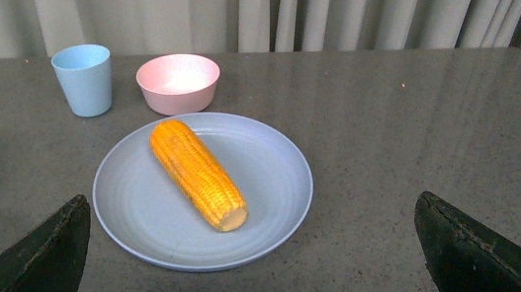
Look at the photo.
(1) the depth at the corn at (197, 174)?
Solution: 383 millimetres
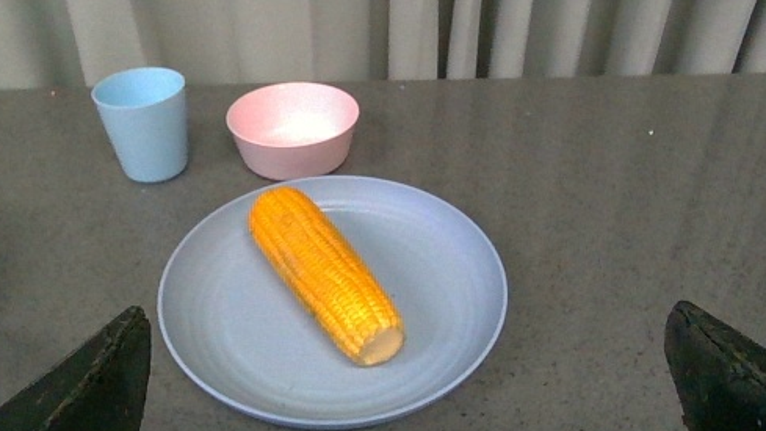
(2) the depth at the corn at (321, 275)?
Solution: 382 millimetres
